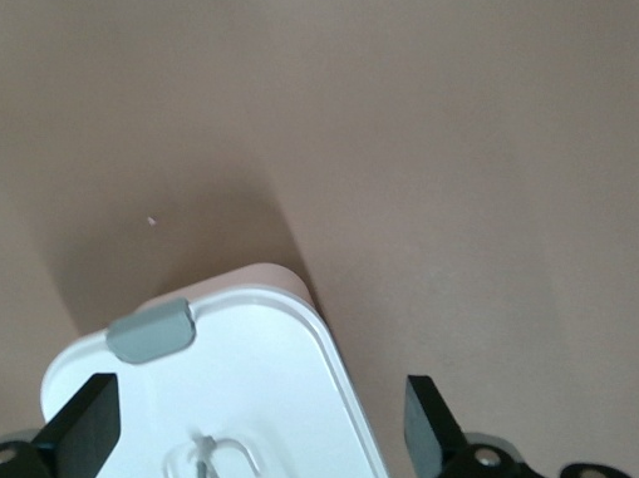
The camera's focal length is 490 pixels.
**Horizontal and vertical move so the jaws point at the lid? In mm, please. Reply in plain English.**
About 28mm to the left and 107mm down.

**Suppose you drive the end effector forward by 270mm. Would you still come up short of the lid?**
No

